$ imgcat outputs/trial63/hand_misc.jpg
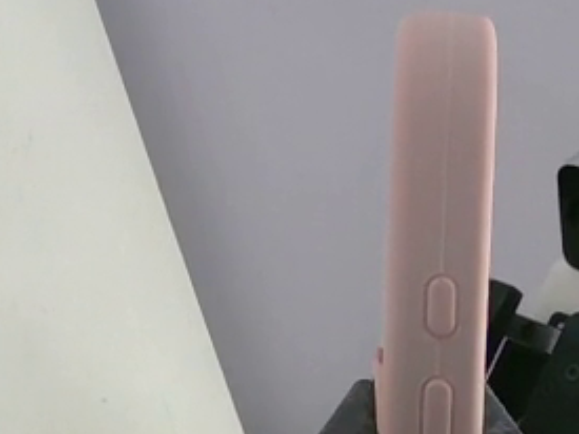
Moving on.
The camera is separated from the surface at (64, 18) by 74.4 cm.
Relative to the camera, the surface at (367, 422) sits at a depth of 11.6 cm.
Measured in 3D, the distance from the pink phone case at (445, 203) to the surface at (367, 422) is 3.6 cm.
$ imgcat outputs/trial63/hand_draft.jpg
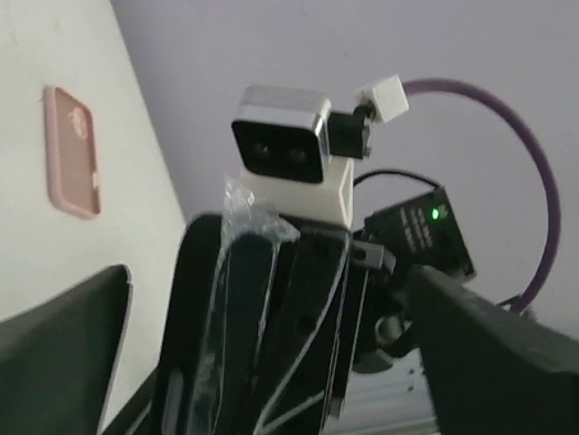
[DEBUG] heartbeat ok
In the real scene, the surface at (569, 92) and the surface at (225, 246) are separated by 79.3 cm, point to point.
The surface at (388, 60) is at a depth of 79.8 cm.
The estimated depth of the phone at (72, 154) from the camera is 56.6 cm.
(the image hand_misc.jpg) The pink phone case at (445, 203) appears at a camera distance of 9.9 cm.
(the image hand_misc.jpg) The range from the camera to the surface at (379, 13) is 80.9 cm.
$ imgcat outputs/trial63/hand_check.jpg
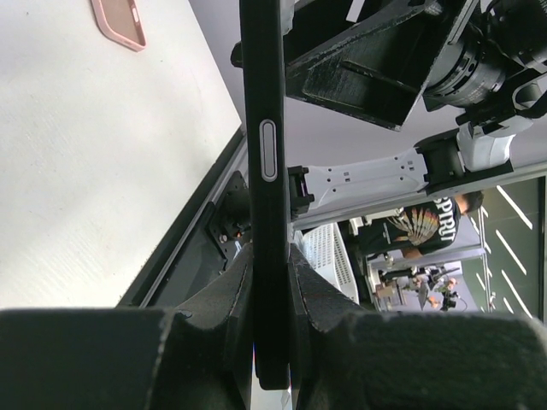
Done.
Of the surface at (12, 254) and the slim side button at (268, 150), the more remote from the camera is the surface at (12, 254).
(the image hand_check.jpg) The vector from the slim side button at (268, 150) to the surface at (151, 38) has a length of 49.4 cm.
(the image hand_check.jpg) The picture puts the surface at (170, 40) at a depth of 55.0 cm.
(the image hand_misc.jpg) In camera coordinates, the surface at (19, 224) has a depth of 59.0 cm.
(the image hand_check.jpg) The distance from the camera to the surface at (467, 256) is 300.6 cm.
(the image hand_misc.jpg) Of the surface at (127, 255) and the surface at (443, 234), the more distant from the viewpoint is the surface at (127, 255).
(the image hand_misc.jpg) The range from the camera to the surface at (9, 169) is 60.1 cm.
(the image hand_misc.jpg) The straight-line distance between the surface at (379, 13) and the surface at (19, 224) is 39.8 cm.
